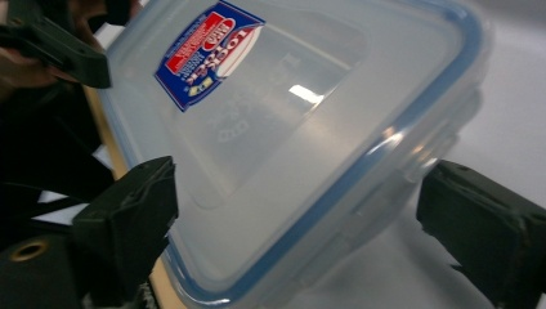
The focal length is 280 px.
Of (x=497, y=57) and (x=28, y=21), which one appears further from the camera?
(x=28, y=21)

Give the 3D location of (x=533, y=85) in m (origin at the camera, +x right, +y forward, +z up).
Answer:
(0.115, 0.122, 0.030)

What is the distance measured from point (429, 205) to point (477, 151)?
2.47 inches

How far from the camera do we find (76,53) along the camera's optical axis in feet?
0.499

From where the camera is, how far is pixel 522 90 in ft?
0.405

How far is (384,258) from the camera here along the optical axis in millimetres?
124

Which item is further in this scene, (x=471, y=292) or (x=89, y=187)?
(x=89, y=187)

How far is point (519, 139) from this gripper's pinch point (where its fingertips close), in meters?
0.096

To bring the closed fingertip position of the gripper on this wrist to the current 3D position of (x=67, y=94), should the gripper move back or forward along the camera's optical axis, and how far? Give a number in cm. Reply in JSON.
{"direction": "forward", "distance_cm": 23.3}

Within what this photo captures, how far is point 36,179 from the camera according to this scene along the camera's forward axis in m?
0.370

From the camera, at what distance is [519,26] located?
13.4cm

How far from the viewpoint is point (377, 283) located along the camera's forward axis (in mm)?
121

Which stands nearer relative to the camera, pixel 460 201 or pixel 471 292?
pixel 460 201

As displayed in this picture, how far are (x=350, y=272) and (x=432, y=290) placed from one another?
0.033 metres

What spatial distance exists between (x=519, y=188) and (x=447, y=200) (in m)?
0.063

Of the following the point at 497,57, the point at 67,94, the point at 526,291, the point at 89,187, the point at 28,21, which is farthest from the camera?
the point at 89,187

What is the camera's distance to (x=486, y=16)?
0.468 feet

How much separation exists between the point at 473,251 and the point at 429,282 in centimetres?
5.4

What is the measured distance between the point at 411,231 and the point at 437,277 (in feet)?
0.065

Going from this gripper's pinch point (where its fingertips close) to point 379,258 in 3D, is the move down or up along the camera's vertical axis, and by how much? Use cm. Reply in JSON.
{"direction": "down", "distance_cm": 4.0}

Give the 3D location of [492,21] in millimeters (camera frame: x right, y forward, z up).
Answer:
(111, 141, 67)

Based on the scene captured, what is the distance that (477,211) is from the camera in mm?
66

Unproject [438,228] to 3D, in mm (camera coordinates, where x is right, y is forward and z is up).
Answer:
(48, 80, -21)

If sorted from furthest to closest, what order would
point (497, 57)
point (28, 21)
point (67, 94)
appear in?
point (67, 94) > point (28, 21) > point (497, 57)

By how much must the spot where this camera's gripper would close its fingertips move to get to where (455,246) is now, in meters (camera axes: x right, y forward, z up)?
(0.040, -0.038, -0.018)

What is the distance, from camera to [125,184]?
70 mm
